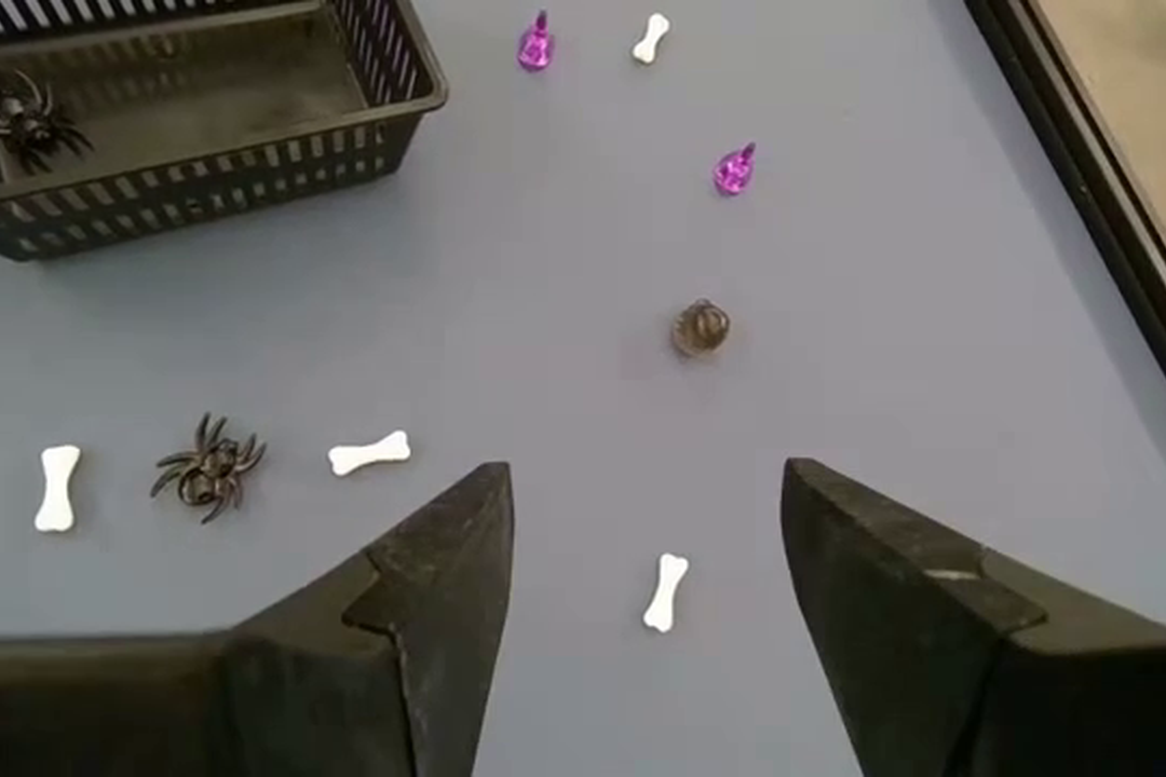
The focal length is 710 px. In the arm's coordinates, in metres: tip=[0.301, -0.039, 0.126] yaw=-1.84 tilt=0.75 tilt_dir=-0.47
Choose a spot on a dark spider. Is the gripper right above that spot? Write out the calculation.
Dark spider: pixel (24, 117)
Spot straight below the gripper: (533, 589)
Offset right in the picture ≈ -0.181 m
Offset up in the picture ≈ 0.148 m
Picture right, in the arm's axes = (cos(yaw), sin(yaw)) = (cos(-1.84), sin(-1.84)) = (-0.266, -0.964)
Picture up, in the arm's axes = (-sin(yaw), cos(yaw)) = (0.964, -0.266)
Move = offset right · picture right + offset up · picture up = -0.181 · (-0.266, -0.964) + 0.148 · (0.964, -0.266) = (0.191, 0.135) m
New position = tip + move = (0.301, -0.039) + (0.191, 0.135) = (0.492, 0.096) m
Distance to move = √(0.191² + 0.135²) = 0.234 m
Lined up (within 0.02 m)? 0.234 ≥ 0.02, so no
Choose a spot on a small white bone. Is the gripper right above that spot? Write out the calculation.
Small white bone: pixel (57, 456)
Spot straight below the gripper: (533, 589)
Offset right in the picture ≈ -0.146 m
Offset up in the picture ≈ 0.033 m
Picture right, in the arm's axes = (cos(yaw), sin(yaw)) = (cos(-1.84), sin(-1.84)) = (-0.266, -0.964)
Picture up, in the arm's axes = (-sin(yaw), cos(yaw)) = (0.964, -0.266)
Move = offset right · picture right + offset up · picture up = -0.146 · (-0.266, -0.964) + 0.033 · (0.964, -0.266) = (0.071, 0.132) m
New position = tip + move = (0.301, -0.039) + (0.071, 0.132) = (0.372, 0.093) m
Distance to move = √(0.071² + 0.132²) = 0.150 m
Lined up (within 0.02 m)? 0.150 ≥ 0.02, so no
